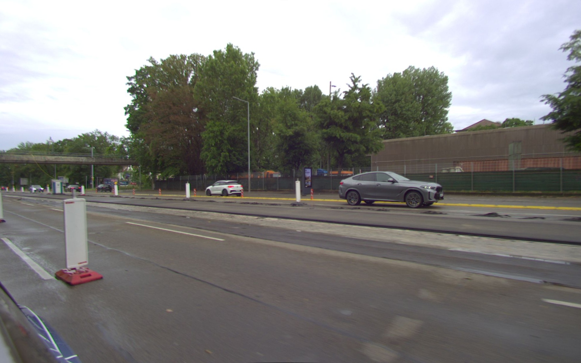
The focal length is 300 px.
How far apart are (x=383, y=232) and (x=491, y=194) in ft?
59.6

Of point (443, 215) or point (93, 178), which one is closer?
point (443, 215)

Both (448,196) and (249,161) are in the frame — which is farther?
(249,161)

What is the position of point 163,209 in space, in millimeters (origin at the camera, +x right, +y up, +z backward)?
(-6948, -1608, -17082)

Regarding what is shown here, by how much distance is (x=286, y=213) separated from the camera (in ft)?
41.9

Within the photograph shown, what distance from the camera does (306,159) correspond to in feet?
111

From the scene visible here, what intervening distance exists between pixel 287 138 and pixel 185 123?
18.6 m

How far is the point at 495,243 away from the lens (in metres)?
6.55

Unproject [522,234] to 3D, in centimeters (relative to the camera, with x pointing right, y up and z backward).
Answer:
(550, -122, -703)

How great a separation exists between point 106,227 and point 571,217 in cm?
1518

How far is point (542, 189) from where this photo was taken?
2004 cm

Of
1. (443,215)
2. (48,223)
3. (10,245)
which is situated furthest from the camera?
(48,223)

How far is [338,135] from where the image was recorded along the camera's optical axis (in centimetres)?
2683

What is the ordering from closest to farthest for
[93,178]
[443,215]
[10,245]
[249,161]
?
[10,245] → [443,215] → [249,161] → [93,178]

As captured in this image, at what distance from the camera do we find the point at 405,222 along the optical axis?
925cm

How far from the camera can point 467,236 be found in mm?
7295

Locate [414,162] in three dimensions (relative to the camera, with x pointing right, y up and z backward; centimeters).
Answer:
(1913, 264, -4501)

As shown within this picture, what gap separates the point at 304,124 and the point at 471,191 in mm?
18219

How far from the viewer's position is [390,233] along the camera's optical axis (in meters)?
8.01

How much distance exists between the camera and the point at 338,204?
15720 millimetres

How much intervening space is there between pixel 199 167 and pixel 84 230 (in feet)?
148

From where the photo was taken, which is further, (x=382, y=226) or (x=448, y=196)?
(x=448, y=196)

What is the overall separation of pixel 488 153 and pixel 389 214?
35951mm
